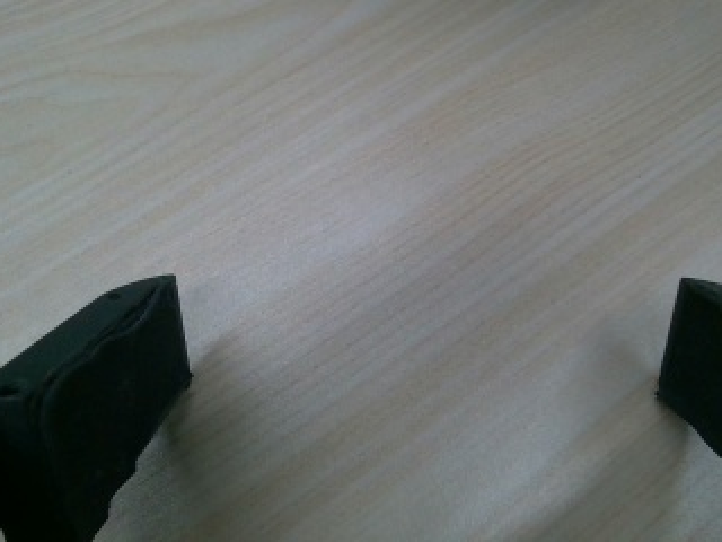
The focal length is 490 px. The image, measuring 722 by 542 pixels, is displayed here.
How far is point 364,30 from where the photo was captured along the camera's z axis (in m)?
0.142

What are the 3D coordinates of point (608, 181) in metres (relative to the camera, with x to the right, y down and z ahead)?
(0.060, -0.022, 0.116)

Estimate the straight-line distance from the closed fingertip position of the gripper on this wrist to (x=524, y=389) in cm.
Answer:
3.0

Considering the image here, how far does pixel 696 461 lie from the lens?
8.8 centimetres

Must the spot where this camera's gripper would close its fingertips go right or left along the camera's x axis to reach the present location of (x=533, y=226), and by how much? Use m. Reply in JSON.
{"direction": "right", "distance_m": 0.026}

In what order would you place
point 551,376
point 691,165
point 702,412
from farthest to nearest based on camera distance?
1. point 691,165
2. point 551,376
3. point 702,412

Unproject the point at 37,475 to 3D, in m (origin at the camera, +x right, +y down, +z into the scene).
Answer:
(-0.037, 0.023, 0.057)

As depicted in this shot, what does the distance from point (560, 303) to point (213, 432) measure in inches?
2.96

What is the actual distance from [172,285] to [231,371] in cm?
2.4

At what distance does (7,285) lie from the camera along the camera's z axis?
110 millimetres

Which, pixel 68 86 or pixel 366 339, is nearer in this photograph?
pixel 366 339

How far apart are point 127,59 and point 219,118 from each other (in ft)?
0.121

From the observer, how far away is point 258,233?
0.372 feet

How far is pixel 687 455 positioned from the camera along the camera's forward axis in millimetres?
88

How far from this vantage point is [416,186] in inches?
4.62

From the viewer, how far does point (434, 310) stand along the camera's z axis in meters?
0.103

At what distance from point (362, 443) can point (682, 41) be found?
0.141m

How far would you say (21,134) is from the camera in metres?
0.129

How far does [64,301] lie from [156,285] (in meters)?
0.041

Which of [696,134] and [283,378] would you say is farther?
[696,134]

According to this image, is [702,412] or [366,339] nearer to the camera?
[702,412]

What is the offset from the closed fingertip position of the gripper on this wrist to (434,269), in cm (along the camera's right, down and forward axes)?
(0.2, -0.8, -0.6)

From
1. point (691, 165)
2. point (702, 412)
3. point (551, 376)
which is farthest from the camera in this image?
point (691, 165)

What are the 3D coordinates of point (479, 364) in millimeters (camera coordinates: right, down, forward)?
(24, 19, 98)

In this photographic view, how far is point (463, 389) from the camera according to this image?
96 mm

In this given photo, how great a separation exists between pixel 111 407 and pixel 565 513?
76 mm

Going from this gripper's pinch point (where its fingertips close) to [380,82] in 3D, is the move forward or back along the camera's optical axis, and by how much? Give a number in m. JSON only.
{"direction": "forward", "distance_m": 0.020}
